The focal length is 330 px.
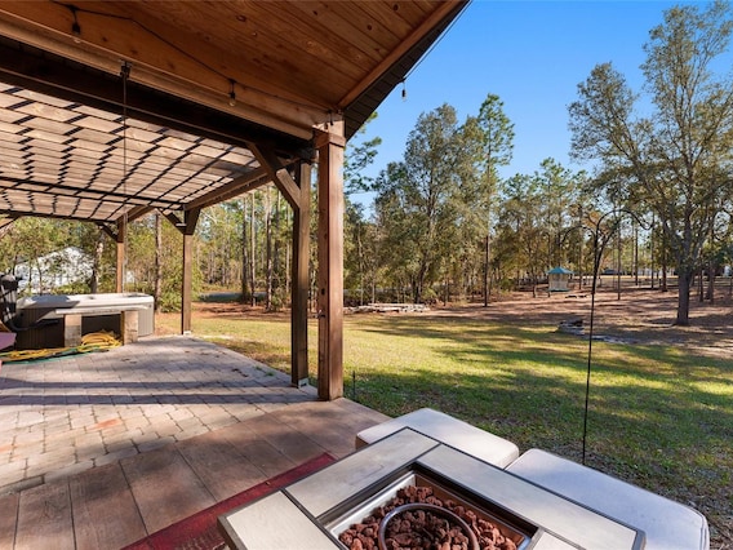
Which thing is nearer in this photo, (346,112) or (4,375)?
(346,112)

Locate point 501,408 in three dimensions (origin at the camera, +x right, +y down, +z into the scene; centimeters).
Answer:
(144, 142, 354)

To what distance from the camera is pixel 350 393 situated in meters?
3.62

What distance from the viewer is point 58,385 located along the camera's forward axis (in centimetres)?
354

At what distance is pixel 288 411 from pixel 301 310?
1.03 meters

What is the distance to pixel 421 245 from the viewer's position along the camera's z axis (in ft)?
53.9

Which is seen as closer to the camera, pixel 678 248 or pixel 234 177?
pixel 234 177

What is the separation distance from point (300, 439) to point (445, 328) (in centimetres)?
900

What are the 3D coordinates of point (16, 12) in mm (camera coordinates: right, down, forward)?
(-1785, -1338, 1713)

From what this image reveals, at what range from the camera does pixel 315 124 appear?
9.65 feet

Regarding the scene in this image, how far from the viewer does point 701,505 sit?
2019 millimetres

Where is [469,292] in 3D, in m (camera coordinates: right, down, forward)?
(7.36, 1.25, 23.85)

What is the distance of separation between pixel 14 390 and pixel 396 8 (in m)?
4.82

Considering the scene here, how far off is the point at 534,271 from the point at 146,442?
84.4ft

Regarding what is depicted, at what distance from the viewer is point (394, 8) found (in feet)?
6.33

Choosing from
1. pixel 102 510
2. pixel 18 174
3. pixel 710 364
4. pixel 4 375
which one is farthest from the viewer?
pixel 710 364

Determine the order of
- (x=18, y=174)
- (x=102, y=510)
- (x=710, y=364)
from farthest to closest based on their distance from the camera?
(x=710, y=364)
(x=18, y=174)
(x=102, y=510)

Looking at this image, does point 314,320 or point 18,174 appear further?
point 314,320

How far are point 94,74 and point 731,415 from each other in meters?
6.94

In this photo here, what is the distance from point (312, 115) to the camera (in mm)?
2928

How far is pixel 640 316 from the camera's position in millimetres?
12862

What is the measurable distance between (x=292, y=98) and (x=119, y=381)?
349 cm

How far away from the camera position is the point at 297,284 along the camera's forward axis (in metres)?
3.46
